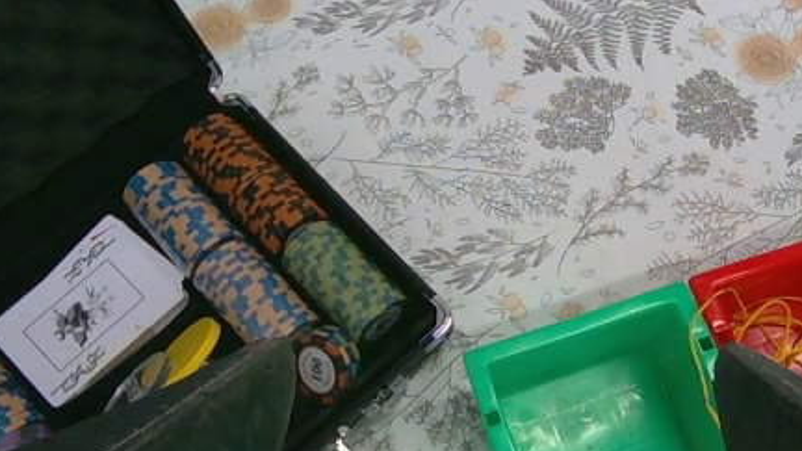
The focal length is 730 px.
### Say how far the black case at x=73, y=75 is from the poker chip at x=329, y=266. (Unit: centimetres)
Roughly 17.5cm.

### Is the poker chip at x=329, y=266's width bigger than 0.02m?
Yes.

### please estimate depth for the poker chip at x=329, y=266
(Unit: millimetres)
Roughly 403mm.

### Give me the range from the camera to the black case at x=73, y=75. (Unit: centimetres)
Roughly 39.6cm.

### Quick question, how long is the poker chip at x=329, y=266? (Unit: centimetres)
Roughly 7.4cm.

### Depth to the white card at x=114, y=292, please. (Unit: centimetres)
Roughly 41.3cm.

